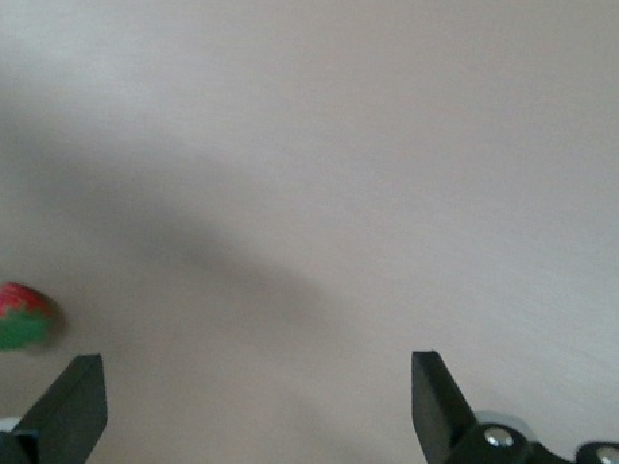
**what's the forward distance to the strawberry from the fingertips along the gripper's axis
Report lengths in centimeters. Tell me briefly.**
Something like 10.0 centimetres.

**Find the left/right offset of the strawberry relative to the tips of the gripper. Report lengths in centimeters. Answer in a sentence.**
My estimate is 13.1 centimetres left.

